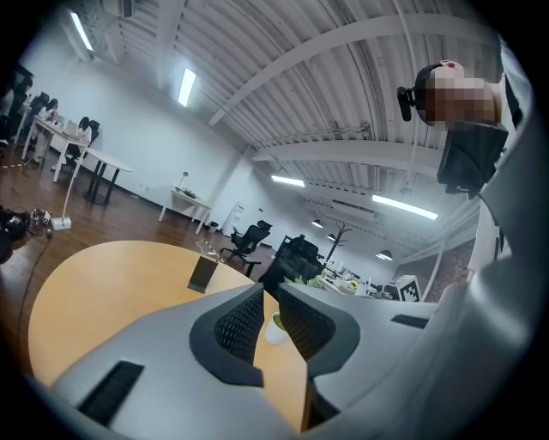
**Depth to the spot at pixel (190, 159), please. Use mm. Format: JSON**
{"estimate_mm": 3047}

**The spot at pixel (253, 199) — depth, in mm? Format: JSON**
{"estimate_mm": 4911}

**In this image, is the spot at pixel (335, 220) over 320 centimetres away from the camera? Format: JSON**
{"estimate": true}

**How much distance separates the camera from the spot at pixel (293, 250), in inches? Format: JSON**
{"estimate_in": 55.2}

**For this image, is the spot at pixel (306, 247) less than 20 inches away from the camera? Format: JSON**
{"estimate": false}

